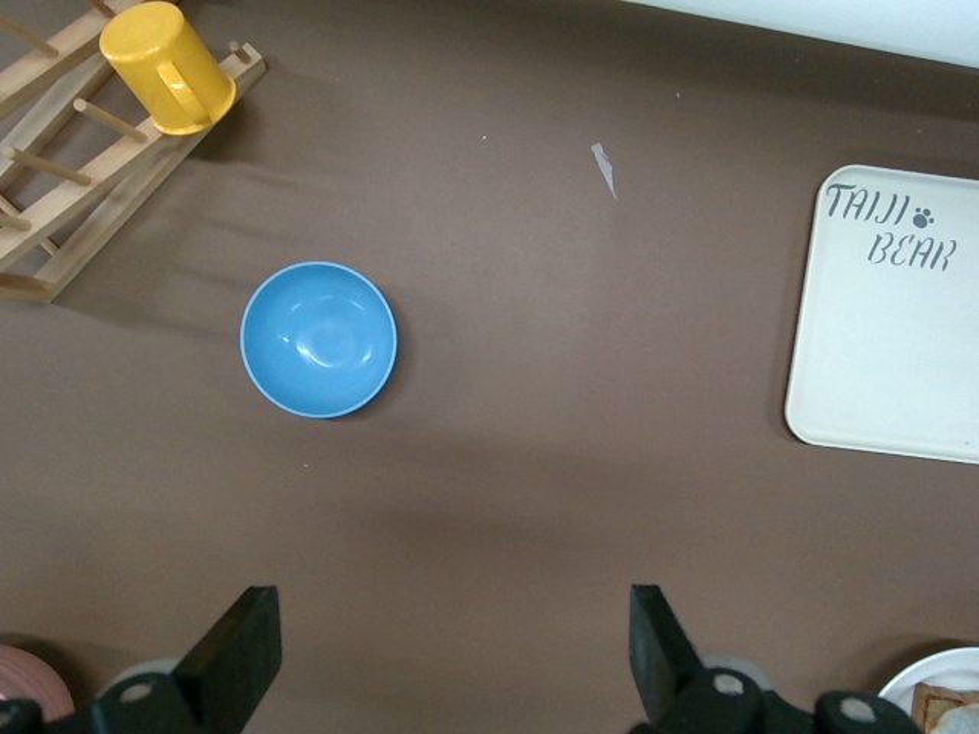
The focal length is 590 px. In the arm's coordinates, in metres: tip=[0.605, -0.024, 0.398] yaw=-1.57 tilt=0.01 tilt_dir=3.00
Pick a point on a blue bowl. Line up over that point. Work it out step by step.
Blue bowl: pixel (317, 324)
Going straight down, the gripper lands at: (484, 398)
Offset right in the picture ≈ -0.153 m
Offset up in the picture ≈ 0.072 m
Picture right, in the arm's axes = (cos(yaw), sin(yaw)) = (cos(-1.57), sin(-1.57)) = (0.001, -1.000)
Picture up, in the arm's axes = (-sin(yaw), cos(yaw)) = (1.000, 0.001)
Move = offset right × picture right + offset up × picture up = -0.153 × (0.001, -1.000) + 0.072 × (1.000, 0.001) = (0.072, 0.153) m
Target = tip + move = (0.605, -0.024) + (0.072, 0.153) = (0.677, 0.129) m
Distance to move = √(0.072² + 0.153²) = 0.169 m
Lined up before the move (within 0.02 m)? 0.169 ≥ 0.02, so no
